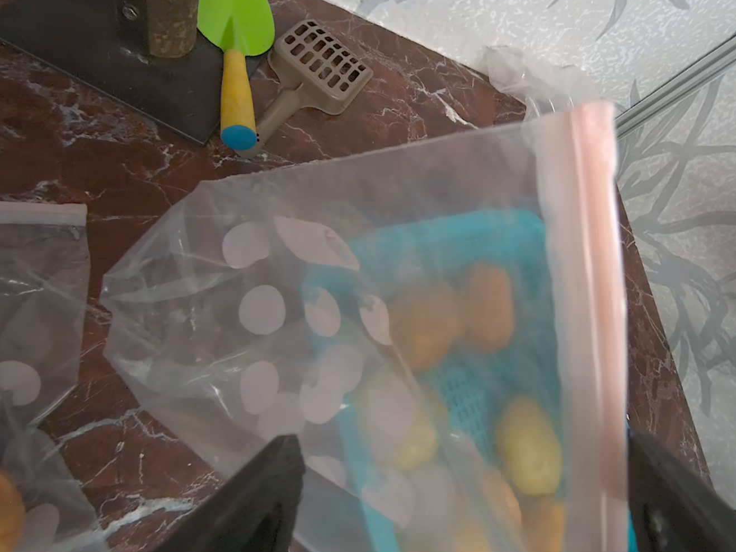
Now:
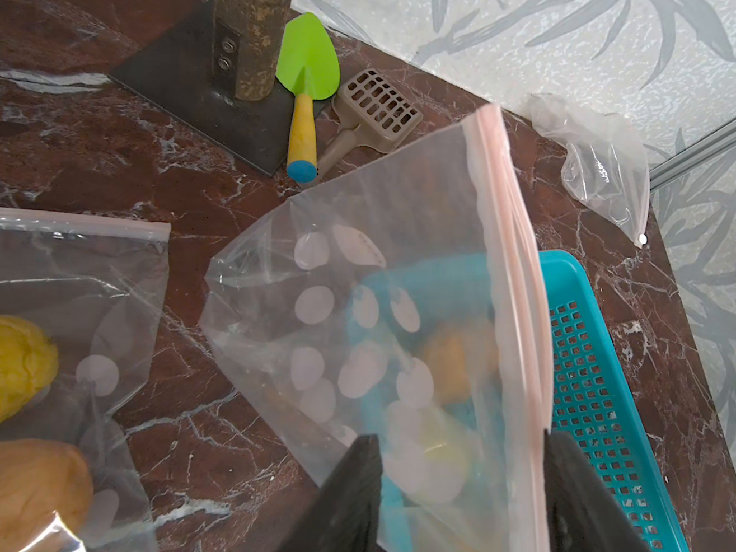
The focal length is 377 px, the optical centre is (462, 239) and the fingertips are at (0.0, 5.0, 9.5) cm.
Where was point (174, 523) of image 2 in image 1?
[130, 527]
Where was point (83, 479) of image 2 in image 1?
[8, 499]
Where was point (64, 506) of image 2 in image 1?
out of view
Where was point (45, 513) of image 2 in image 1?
out of view
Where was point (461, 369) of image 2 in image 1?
[427, 335]
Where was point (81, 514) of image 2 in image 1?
[11, 536]
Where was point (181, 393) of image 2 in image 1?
[122, 391]
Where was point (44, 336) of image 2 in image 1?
out of view
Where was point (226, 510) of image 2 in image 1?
[189, 505]
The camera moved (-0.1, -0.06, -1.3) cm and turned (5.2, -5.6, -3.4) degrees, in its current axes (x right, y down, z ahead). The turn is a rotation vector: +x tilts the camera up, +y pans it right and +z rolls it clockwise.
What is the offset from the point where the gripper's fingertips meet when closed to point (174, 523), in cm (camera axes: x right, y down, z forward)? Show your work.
In image 1: (130, 527)
Lens distortion: small, but non-square pixels can throw off triangulation
Estimated depth ≈ 23.9 cm
Right of the camera ≈ -18.3 cm
Down from the camera ≈ 16.9 cm
From the fingertips = (right, down, depth) - fingertips = (-18.3, 16.9, 23.9) - (0.0, 5.0, 9.5) = (-18.3, 11.9, 14.4) cm
If I closed now, would that point be between the fingertips? no
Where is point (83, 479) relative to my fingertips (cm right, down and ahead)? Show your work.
In image 1: (8, 499)
Lens distortion: small, but non-square pixels can throw off triangulation
Estimated depth ≈ 20.0 cm
Right of the camera ≈ -20.2 cm
Down from the camera ≈ 12.0 cm
From the fingertips = (right, down, depth) - fingertips = (-20.2, 12.0, 20.0) - (0.0, 5.0, 9.5) = (-20.2, 7.0, 10.5) cm
If I closed now, would that point be between the fingertips? no
